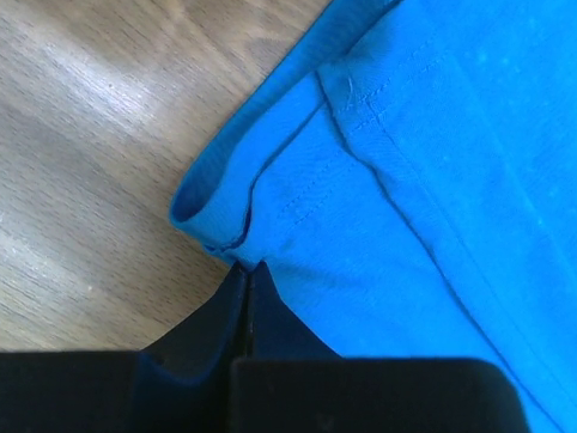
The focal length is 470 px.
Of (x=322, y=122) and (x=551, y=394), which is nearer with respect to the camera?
(x=322, y=122)

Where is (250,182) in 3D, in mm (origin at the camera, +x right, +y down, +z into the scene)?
(-12, -11, 145)

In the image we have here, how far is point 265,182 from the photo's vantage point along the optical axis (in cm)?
14.7

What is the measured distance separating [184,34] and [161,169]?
41mm

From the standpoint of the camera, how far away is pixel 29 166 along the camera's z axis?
13.3cm

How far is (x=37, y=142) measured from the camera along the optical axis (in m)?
0.13

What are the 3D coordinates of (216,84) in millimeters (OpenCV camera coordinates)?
(-22, -40, 141)

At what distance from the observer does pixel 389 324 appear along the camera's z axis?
166 millimetres

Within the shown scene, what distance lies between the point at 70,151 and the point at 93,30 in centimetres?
3.5

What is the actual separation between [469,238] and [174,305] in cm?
10.4

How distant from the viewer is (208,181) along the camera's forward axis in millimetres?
143

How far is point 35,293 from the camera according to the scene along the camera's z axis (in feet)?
0.46

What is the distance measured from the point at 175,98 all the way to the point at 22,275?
71 mm

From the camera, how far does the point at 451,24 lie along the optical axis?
6.03 inches

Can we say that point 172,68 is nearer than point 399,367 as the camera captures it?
No

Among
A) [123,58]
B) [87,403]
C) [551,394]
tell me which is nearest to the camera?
[87,403]

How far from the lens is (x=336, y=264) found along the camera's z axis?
157mm

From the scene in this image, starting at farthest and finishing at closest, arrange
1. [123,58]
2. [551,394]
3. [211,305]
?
[551,394], [123,58], [211,305]

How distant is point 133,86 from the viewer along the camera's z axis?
0.446 feet

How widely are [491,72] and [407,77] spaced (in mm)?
32

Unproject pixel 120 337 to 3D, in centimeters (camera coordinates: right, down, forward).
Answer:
(-5.4, 3.9, 14.7)

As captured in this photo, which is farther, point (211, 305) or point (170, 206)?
point (170, 206)

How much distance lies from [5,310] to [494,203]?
0.16 metres
